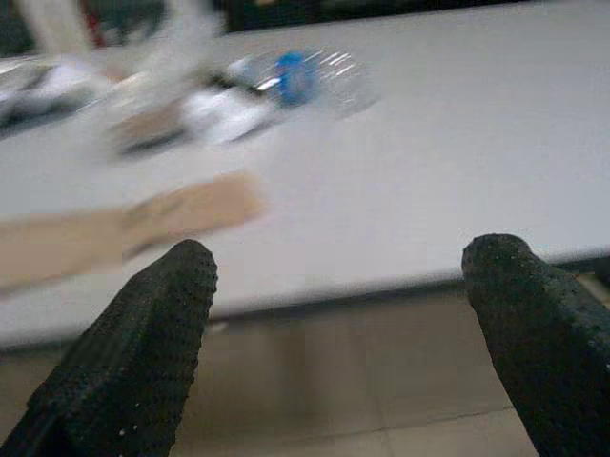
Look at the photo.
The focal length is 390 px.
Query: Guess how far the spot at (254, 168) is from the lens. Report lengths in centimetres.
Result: 28.9 centimetres
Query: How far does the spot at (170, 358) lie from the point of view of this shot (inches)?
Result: 2.9 inches
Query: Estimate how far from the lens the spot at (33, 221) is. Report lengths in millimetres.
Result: 249 millimetres
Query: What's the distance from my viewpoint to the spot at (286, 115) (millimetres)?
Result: 367 millimetres
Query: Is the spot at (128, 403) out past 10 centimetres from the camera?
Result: no
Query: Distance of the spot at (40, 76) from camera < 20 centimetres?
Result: no
